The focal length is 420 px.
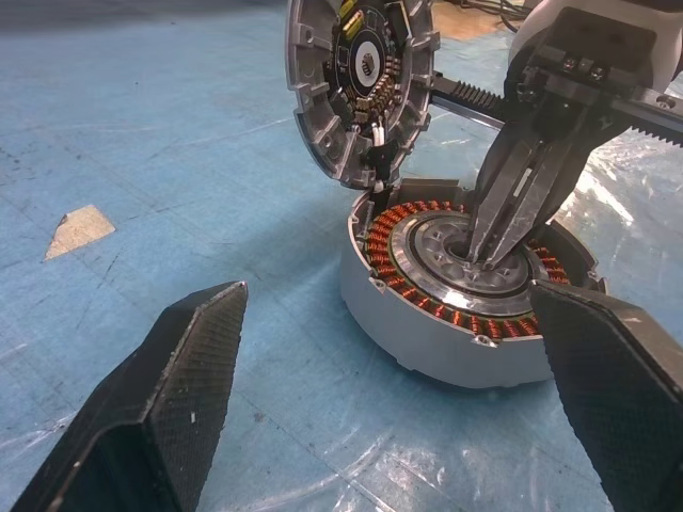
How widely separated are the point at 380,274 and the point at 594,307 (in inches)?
3.01

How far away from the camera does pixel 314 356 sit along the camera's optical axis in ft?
0.486

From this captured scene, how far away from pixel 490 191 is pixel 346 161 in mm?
54

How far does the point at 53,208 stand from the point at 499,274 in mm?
191

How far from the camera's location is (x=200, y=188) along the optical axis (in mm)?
216

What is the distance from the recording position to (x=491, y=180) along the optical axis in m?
0.156

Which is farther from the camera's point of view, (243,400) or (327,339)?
(327,339)

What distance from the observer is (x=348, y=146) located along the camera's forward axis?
0.148 metres

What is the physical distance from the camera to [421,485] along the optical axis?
12.1cm

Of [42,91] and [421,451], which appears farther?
[42,91]

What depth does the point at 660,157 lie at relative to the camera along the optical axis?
1.215 ft

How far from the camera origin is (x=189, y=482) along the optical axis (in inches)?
2.71

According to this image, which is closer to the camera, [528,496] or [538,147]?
[528,496]

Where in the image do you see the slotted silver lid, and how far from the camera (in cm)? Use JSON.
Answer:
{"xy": [360, 76], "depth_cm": 14.9}

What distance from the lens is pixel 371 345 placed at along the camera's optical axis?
6.17 inches

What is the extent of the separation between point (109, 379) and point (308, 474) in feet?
0.240

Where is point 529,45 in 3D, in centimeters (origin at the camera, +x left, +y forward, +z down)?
(-7.0, 15.6, -8.0)

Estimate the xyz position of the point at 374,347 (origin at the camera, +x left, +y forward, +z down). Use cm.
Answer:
(-1.2, 15.6, 3.3)
